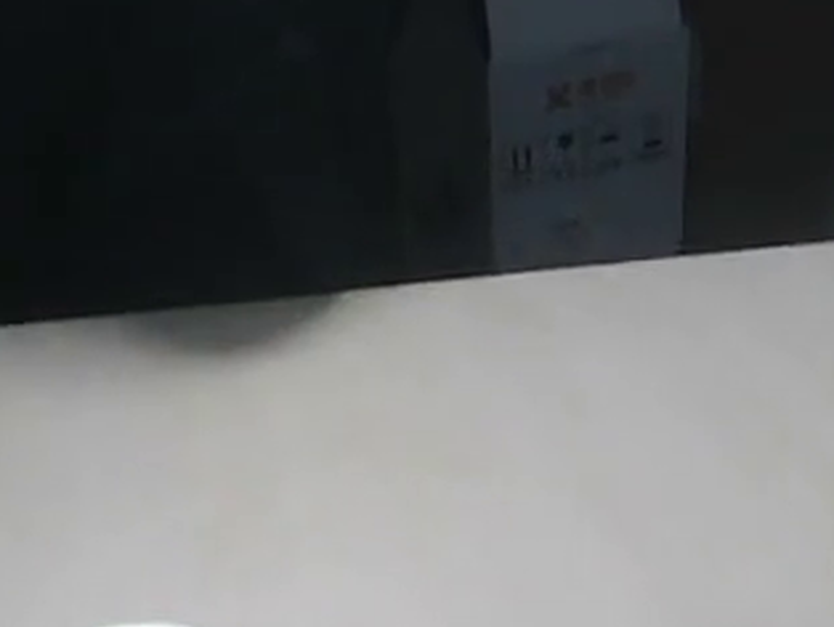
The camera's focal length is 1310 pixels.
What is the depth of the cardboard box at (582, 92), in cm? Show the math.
Real size ~ 21.3 cm
Endpoints: (490, 95), (689, 89)
Size in the image = sqrt((689 - 490)**2 + (95 - 89)**2) = 199 px
Depth = focal length * real size / size in the image = 1310 * 21.3 / 199 = 140.2 cm
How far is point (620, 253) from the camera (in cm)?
145.4
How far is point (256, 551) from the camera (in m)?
0.458
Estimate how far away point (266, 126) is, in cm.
58.0
